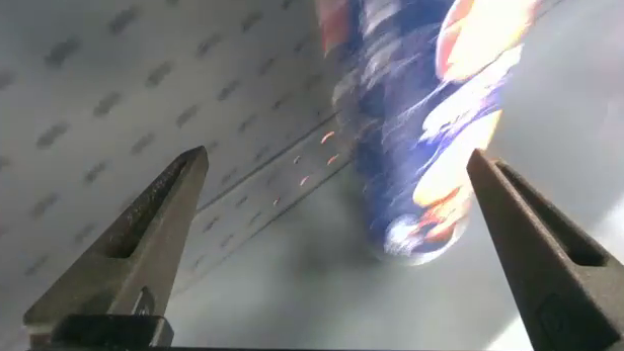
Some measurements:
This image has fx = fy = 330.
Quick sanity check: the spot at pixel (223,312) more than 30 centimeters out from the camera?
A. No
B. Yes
A
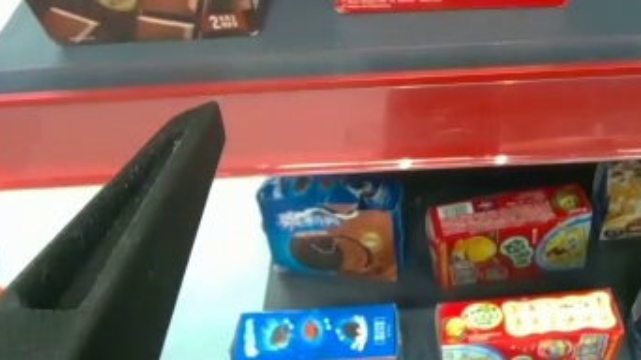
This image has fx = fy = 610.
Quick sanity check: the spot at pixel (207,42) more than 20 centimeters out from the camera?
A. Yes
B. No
A
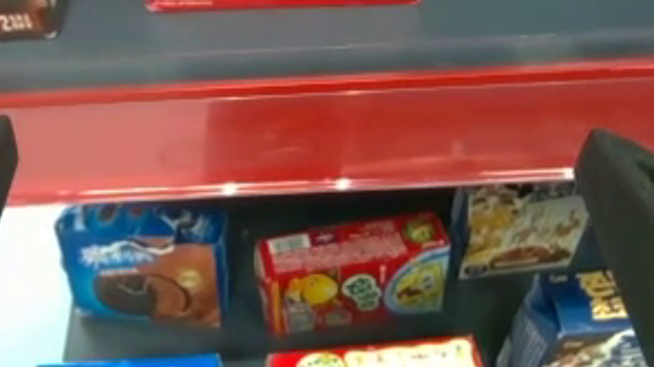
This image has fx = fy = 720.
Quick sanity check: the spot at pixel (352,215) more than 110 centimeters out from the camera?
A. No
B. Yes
A
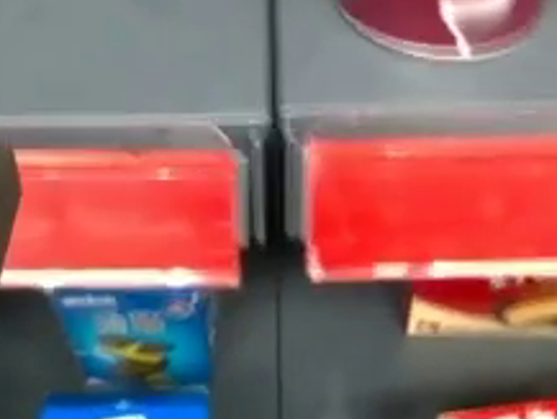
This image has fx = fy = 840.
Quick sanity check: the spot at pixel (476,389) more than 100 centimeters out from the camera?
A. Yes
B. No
B
